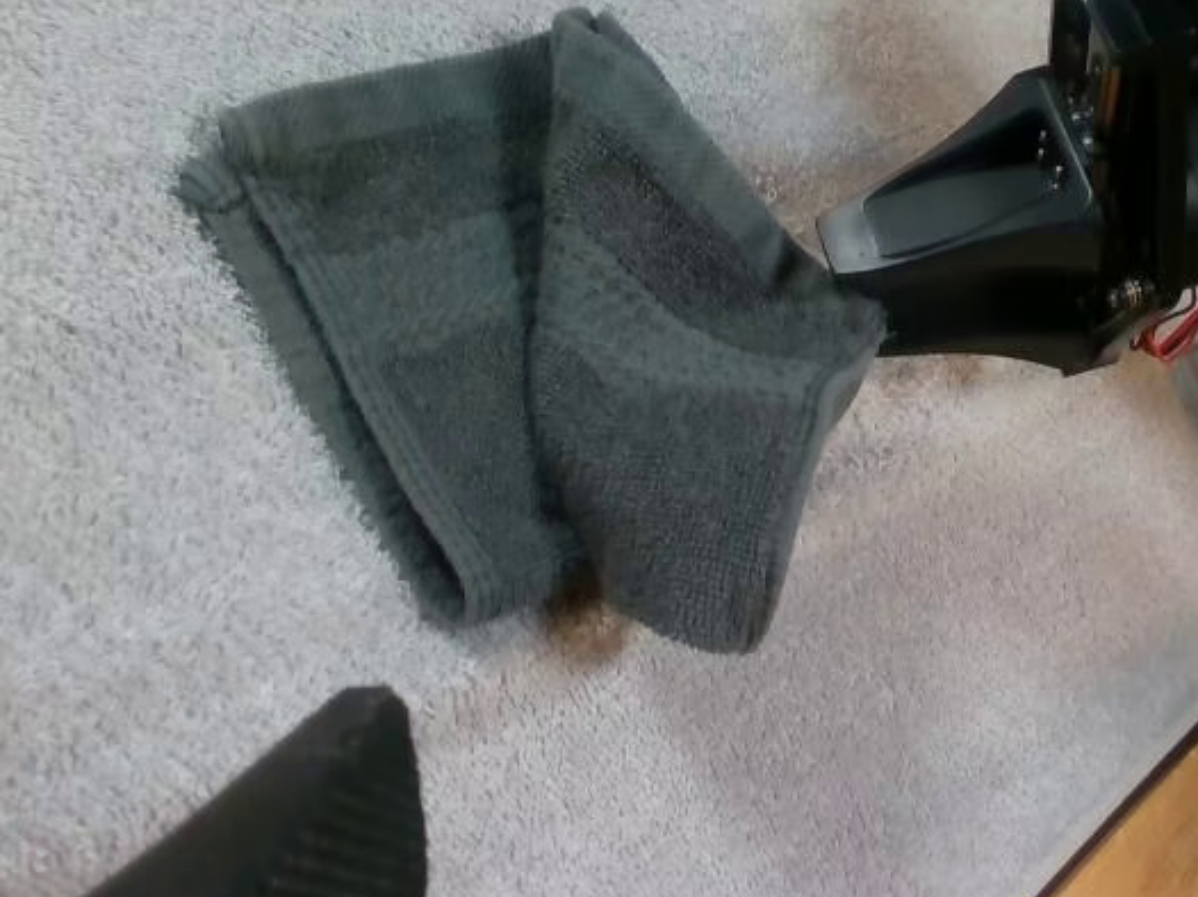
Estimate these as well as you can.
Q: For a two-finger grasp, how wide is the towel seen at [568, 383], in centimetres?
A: 17.0 centimeters
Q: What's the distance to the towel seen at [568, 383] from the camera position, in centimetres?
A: 34.9 centimeters
